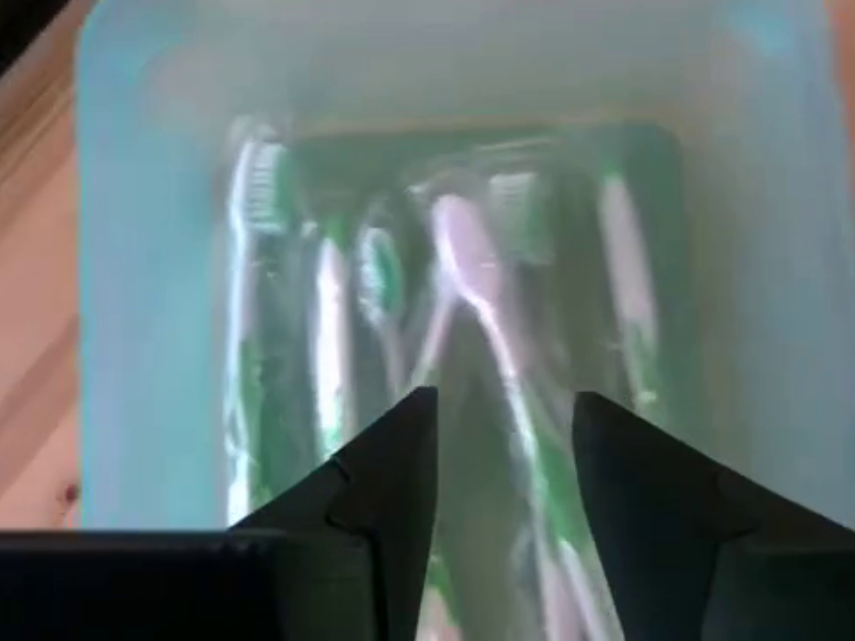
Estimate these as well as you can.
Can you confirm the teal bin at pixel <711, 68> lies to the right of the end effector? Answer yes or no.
Yes.

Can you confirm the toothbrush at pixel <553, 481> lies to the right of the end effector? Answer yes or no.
Yes.

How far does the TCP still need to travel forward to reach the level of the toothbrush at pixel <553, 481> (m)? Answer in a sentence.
The remaining forward travel before the fingers are even with the toothbrush at pixel <553, 481> is 0.053 meters.

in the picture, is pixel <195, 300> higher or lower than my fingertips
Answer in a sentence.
In the picture, pixel <195, 300> appears higher than the fingertips.

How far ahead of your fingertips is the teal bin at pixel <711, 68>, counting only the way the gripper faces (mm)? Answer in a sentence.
The axial distance from the jaws to the teal bin at pixel <711, 68> is 140 millimeters.

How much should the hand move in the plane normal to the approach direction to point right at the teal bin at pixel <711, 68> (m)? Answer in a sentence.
The in-plane displacement from the gripper axis to the teal bin at pixel <711, 68> amounts to 0.086 meters to the right and 0.073 meters up.

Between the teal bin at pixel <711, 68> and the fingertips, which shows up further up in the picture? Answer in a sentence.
In the picture, the teal bin at pixel <711, 68> appears further up.

